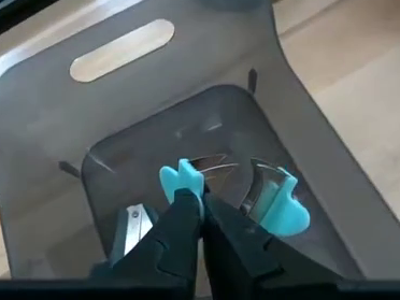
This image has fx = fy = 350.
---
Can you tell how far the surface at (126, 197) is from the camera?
8.7 inches

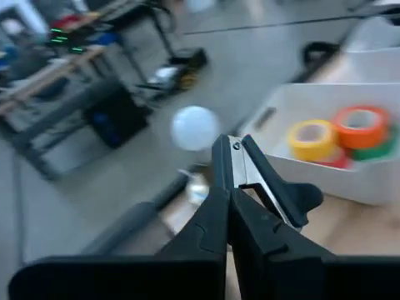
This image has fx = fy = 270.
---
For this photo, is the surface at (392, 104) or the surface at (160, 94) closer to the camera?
the surface at (392, 104)

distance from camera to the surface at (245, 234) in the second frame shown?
2.9 inches

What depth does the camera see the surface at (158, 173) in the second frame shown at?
74.0 inches

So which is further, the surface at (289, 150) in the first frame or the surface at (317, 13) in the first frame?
the surface at (317, 13) in the first frame

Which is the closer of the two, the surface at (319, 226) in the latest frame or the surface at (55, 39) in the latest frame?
the surface at (319, 226) in the latest frame

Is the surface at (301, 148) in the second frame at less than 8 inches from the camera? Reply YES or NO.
NO

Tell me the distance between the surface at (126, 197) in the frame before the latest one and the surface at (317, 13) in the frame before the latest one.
8.0 inches

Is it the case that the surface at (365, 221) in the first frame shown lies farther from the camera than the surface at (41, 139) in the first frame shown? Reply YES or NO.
NO

